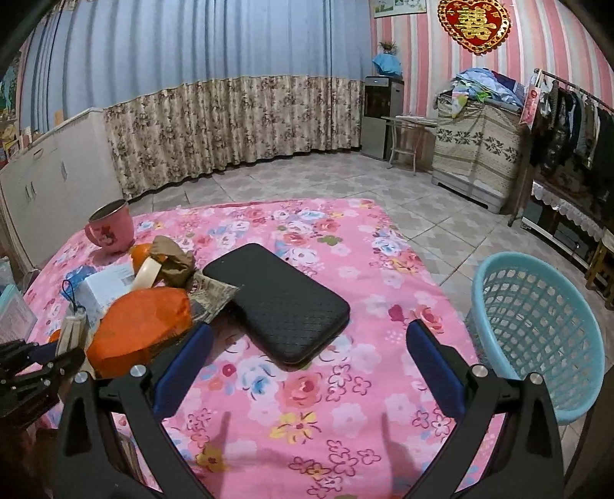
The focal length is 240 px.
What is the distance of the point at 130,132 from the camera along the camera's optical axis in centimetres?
142.7

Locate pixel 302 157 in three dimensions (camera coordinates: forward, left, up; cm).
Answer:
(252.0, 6.9, 106.1)

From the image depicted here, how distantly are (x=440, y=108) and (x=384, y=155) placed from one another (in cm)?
99.9

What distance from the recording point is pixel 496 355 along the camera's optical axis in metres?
0.133

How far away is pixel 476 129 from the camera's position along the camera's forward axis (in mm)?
1338

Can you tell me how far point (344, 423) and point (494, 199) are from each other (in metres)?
2.078

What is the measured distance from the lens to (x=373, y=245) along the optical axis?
295mm

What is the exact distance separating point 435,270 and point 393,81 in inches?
89.40

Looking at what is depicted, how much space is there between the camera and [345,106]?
241.2cm

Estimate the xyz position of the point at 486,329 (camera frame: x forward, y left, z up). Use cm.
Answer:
(15.5, -15.5, -6.8)

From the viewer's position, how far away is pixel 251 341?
0.188m

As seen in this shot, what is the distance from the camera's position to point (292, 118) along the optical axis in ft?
7.451

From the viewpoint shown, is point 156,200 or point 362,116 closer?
point 156,200

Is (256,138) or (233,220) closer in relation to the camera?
(233,220)

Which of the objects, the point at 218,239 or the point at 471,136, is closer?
the point at 218,239

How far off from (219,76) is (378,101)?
1742mm

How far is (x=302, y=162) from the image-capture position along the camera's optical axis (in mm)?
2370

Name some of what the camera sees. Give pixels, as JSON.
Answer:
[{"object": "basket", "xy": [537, 326]}]
